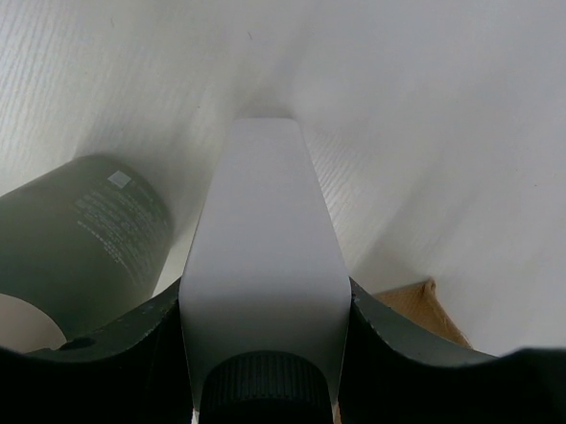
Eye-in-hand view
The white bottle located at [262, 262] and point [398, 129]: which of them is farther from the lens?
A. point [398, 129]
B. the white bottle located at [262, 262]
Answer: A
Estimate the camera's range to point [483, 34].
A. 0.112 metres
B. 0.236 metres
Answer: B
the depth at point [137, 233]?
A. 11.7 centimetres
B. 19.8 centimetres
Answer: B
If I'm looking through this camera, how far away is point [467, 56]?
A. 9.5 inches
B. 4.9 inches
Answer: A
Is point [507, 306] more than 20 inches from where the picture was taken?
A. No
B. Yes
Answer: A
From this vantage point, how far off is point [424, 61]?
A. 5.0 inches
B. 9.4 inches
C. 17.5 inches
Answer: B
